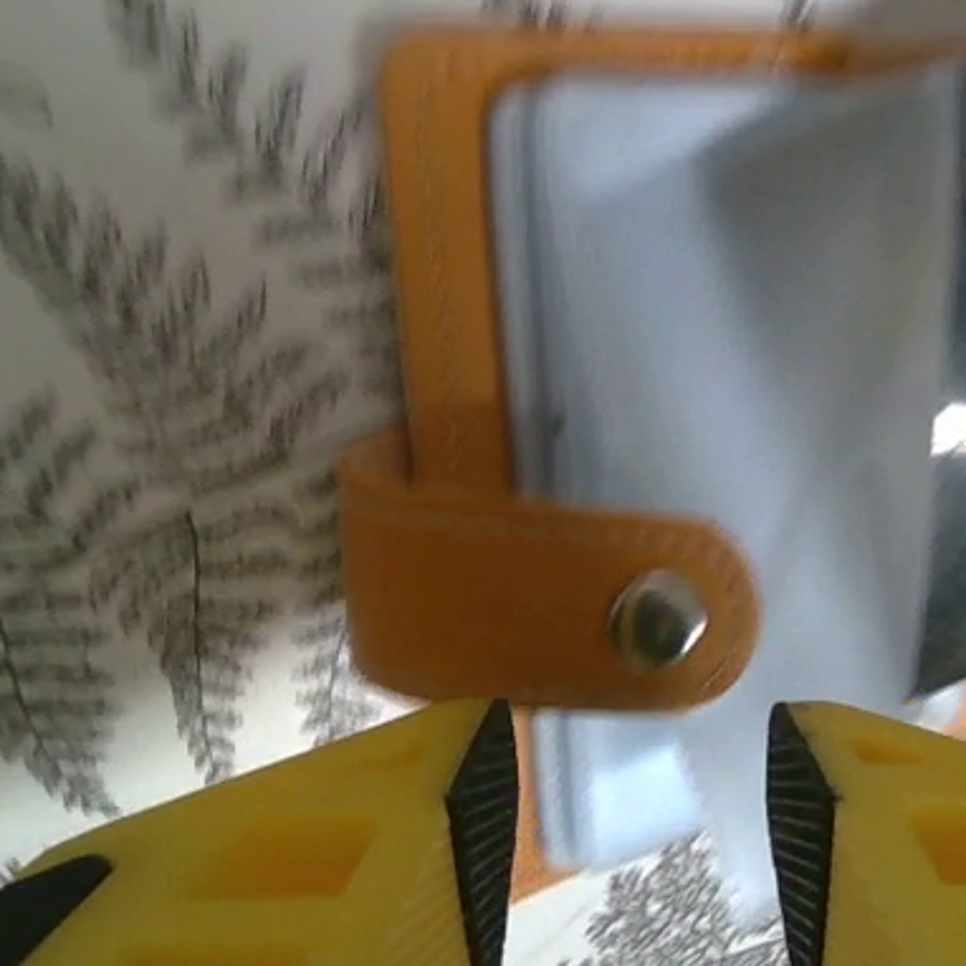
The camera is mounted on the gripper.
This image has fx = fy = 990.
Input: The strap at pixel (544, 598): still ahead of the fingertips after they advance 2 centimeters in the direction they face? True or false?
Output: False
